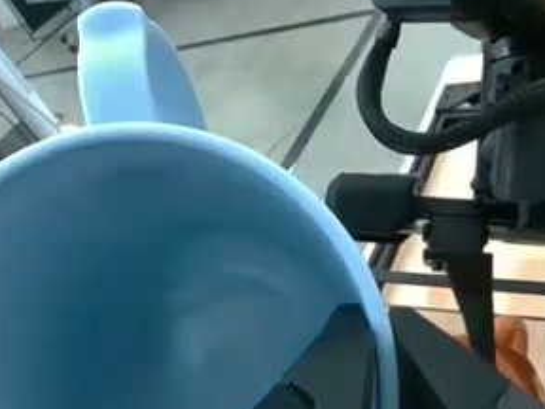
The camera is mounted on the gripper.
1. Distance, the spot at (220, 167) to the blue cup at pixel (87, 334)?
approximately 58 millimetres
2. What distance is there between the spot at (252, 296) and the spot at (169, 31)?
approximately 4815 millimetres
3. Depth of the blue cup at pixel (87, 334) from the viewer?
approximately 140 millimetres
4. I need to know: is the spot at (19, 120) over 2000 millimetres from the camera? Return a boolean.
true
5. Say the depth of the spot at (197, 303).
approximately 149 millimetres
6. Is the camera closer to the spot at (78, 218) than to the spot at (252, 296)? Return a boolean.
true
